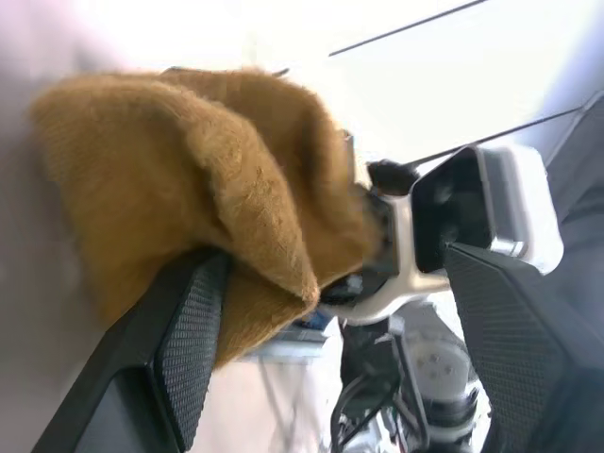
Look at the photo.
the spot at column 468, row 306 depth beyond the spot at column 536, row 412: 29 millimetres
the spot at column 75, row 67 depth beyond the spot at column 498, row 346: 49 millimetres
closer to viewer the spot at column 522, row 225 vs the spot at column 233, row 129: the spot at column 233, row 129
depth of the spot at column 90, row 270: 89 millimetres
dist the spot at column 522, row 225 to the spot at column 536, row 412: 64 millimetres
